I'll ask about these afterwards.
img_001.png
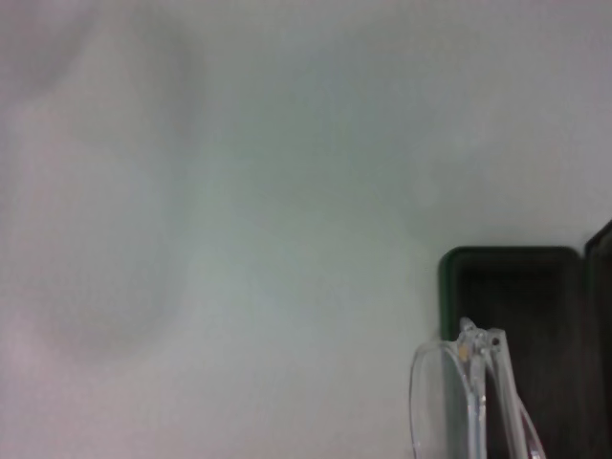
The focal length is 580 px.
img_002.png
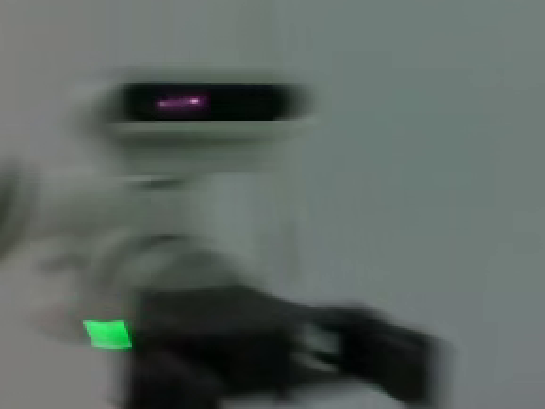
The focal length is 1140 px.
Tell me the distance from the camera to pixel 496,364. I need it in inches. 33 inches.
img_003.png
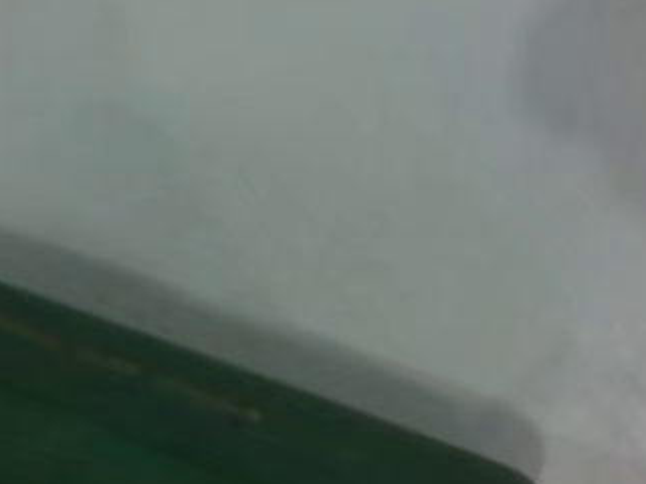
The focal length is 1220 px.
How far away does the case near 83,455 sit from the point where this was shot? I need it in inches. 7 inches.
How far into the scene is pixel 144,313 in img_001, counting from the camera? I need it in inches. 11 inches.
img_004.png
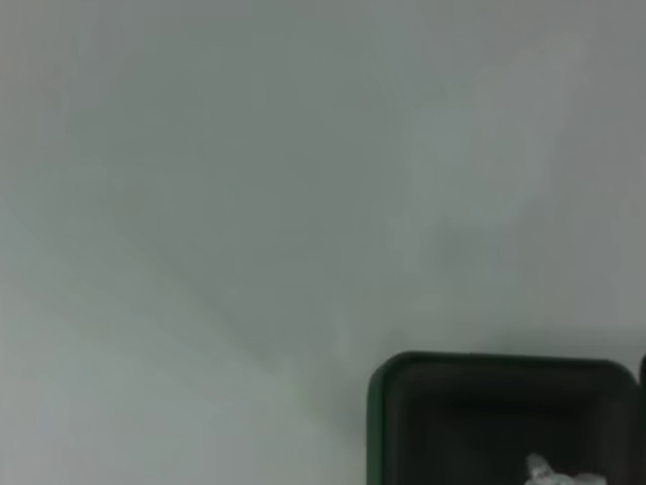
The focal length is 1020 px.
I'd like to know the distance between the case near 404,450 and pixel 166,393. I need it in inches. 2 inches.
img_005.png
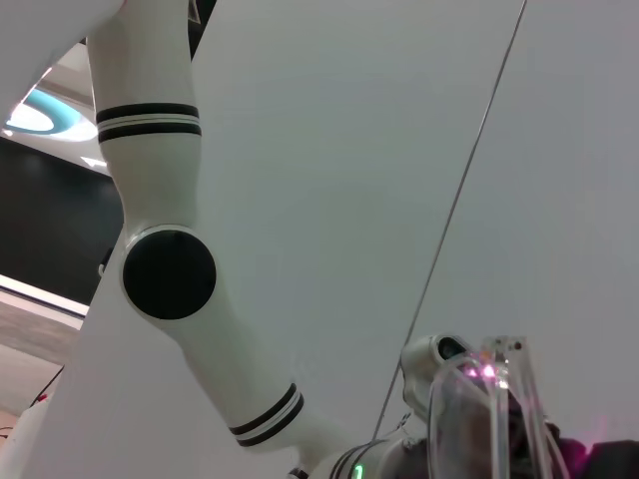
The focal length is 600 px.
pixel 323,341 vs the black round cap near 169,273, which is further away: Pixel 323,341.
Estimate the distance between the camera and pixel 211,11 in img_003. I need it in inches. 11 inches.
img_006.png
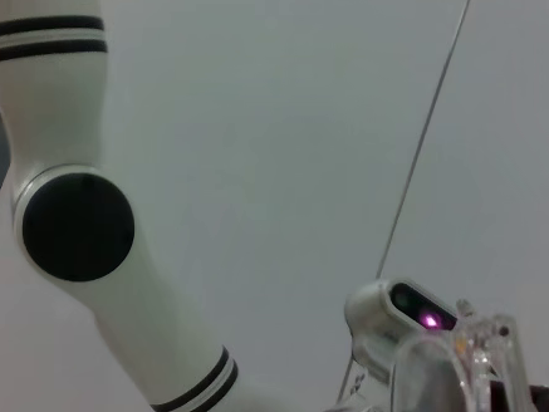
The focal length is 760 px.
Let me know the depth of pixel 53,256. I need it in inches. 15 inches.
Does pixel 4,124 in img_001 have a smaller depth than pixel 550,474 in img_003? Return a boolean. False
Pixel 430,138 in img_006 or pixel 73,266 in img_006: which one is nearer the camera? Pixel 73,266 in img_006.
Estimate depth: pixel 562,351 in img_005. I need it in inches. 28 inches.
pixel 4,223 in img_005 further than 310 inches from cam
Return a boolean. False
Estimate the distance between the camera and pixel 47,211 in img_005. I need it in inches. 143 inches.
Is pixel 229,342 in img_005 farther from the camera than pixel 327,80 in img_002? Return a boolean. False
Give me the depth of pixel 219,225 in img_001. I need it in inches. 11 inches.
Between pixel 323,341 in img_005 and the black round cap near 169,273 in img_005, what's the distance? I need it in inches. 14 inches.
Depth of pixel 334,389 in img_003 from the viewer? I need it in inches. 10 inches.
